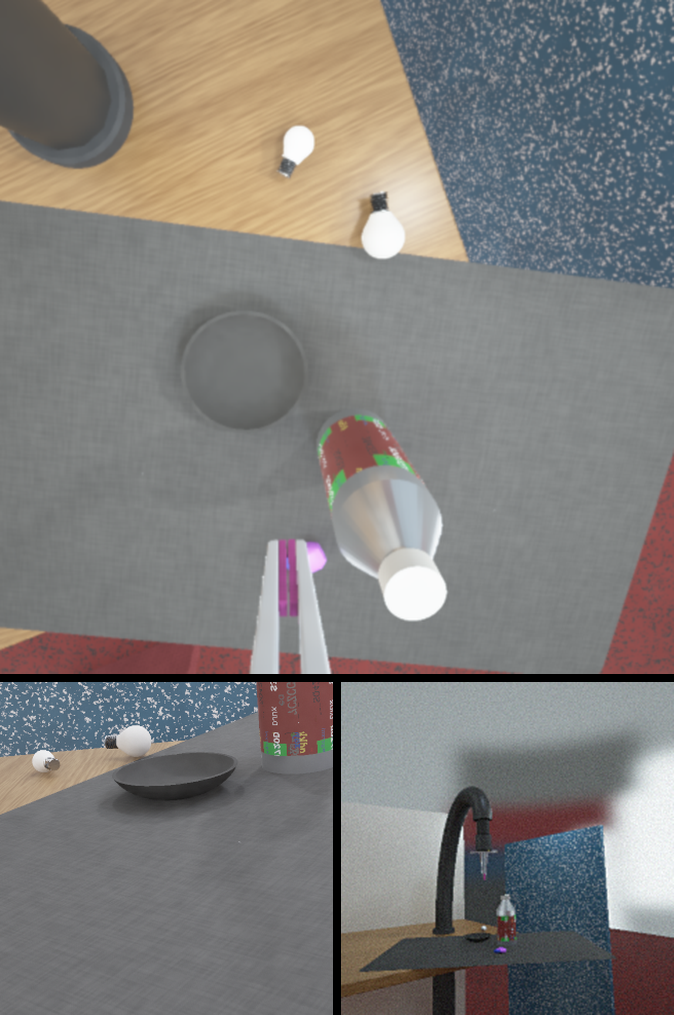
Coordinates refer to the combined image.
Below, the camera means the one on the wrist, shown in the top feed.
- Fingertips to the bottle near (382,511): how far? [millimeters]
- 117mm
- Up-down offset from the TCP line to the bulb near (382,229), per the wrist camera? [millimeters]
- up by 103mm
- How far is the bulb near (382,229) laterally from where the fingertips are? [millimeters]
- right by 71mm
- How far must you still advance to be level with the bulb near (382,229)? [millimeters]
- 192mm
